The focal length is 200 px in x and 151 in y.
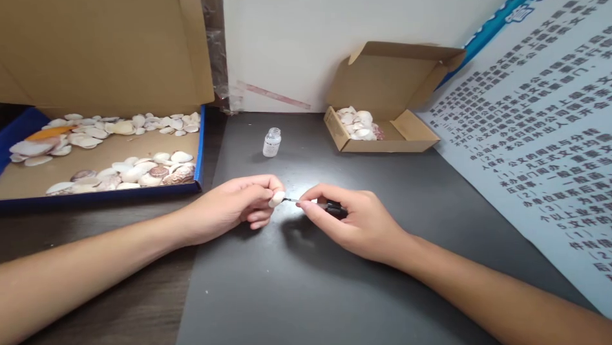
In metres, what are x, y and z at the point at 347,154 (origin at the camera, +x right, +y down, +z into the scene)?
(0.072, -0.045, 0.381)

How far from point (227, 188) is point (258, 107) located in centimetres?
26.4

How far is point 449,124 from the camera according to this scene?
0.410 metres

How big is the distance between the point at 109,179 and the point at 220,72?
26.4 centimetres

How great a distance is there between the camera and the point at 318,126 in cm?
42.3

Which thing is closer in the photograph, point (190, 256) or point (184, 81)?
point (190, 256)

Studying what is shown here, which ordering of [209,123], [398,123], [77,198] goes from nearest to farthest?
[77,198] < [209,123] < [398,123]

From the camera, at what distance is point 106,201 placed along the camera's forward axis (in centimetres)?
22.6

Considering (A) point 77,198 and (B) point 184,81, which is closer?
(A) point 77,198

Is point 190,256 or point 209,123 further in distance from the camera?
point 209,123

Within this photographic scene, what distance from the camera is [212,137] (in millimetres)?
327

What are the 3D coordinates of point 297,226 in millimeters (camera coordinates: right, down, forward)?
(-13, 87, 268)

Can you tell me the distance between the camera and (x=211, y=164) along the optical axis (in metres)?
0.297

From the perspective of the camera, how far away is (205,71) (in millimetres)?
266

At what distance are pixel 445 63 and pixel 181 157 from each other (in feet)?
1.580

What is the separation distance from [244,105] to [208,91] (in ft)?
0.277

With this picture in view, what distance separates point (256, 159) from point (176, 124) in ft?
0.538

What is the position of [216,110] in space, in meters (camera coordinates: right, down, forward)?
(-0.181, -0.165, 0.371)

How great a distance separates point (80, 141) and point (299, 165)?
1.115ft

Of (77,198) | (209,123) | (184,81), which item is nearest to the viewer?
(77,198)

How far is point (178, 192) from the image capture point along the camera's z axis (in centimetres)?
24.3

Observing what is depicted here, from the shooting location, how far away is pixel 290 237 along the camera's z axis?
0.257 m

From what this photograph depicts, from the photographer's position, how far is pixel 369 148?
1.219 feet
